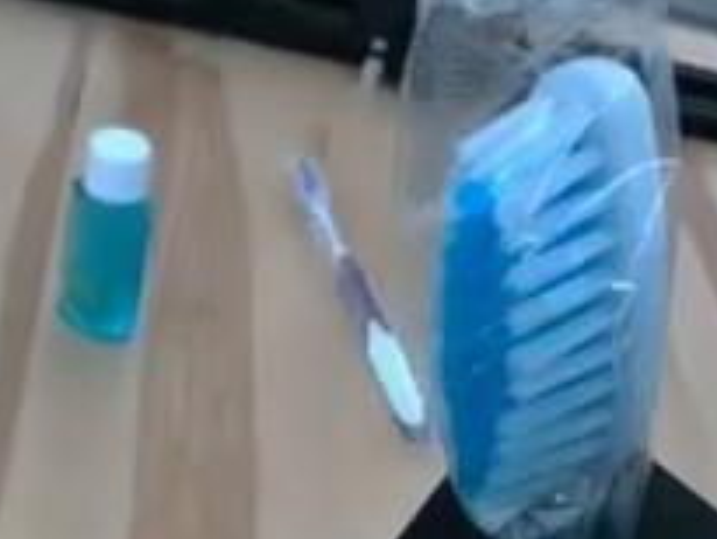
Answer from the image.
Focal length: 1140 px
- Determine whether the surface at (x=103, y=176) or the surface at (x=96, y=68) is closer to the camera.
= surface at (x=103, y=176)
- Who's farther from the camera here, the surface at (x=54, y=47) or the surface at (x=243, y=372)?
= surface at (x=54, y=47)
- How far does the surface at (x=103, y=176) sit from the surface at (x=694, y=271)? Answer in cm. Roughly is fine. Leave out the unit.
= 36
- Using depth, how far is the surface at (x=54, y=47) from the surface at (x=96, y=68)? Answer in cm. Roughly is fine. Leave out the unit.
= 3
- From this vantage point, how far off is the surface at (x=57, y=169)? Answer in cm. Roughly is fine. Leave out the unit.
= 56
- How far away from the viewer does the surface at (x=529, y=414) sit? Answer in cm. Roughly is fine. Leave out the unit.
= 8
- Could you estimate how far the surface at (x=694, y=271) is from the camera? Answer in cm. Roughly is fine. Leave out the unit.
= 64
